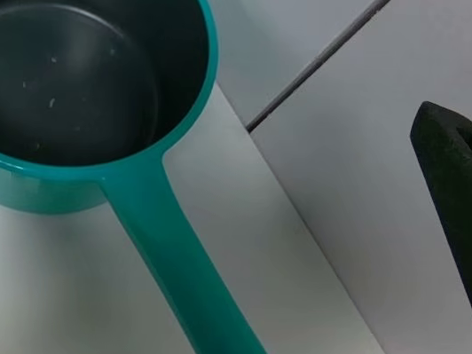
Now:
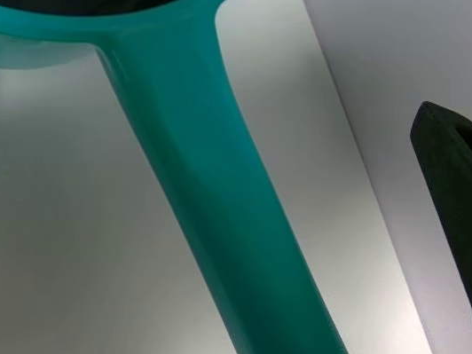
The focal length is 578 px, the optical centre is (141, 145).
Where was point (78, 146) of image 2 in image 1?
[108, 263]
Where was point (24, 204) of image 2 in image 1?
[73, 305]
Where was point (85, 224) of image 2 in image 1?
[117, 318]
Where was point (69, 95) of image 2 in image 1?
[100, 229]
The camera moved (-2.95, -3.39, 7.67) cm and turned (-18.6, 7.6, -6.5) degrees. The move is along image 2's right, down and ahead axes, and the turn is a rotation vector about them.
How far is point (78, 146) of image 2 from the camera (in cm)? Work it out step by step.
In image 1: (108, 263)
Lens distortion: small
With the camera's turn undone = (108, 263) rotated by (18.6, -7.6, 6.5) degrees = (28, 65)
Shift in y = 65 − 146 = -81 px
Pixels from centre = 65 − 145 = -80 px
Depth = (focal length × move down − pixels from centre × move ahead) / shift = (578 × (-3.39) − (-80) × 7.67) / (-81) = (-1959.42 − (-613.6)) / (-81) = -1345.82 / (-81) = 16.6 cm
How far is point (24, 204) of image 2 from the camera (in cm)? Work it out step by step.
In image 1: (73, 305)
Lens distortion: small
With the camera's turn undone = (73, 305) rotated by (18.6, -7.6, 6.5) degrees = (-10, 102)
Shift in y = 102 − 204 = -102 px
Pixels from centre = 102 − 145 = -43 px
Depth = (focal length × move down − pixels from centre × move ahead) / shift = (578 × (-3.39) − (-43) × 7.67) / (-102) = (-1959.42 − (-329.81)) / (-102) = -1629.61 / (-102) = 16.0 cm
